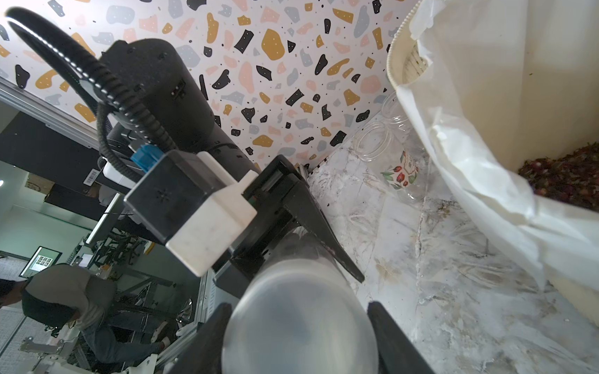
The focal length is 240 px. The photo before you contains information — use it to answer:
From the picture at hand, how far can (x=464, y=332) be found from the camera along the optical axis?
0.315 m

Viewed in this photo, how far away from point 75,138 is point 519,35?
1.020 m

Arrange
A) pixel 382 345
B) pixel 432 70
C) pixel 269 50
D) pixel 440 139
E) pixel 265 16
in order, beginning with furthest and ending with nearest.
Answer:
pixel 269 50, pixel 265 16, pixel 432 70, pixel 440 139, pixel 382 345

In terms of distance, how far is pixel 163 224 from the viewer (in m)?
0.090

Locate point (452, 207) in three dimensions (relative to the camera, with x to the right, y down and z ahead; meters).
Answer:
(0.258, 0.033, 0.396)

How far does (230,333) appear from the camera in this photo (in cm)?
7.6

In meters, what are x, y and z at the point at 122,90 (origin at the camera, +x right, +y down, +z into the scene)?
(-0.083, -0.042, 0.109)

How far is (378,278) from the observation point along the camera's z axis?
0.432m

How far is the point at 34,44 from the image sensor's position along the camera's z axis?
10.5cm

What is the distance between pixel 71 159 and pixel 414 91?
962 millimetres

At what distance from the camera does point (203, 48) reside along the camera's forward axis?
1.871ft

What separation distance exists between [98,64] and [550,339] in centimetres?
45.2

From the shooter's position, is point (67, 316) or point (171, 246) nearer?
point (171, 246)

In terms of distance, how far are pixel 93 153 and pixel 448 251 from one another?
996mm

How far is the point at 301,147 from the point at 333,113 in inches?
5.58

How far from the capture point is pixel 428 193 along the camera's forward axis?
1.436 ft

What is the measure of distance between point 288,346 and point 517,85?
31.5 centimetres

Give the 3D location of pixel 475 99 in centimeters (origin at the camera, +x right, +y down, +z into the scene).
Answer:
(18.2, -8.4, 24.1)

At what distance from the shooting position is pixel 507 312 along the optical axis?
29.5cm

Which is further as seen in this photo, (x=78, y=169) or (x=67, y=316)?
(x=67, y=316)

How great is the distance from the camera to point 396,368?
0.068 meters

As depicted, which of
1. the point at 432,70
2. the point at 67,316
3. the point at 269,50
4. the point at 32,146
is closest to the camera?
the point at 432,70

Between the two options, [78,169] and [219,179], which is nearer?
[219,179]
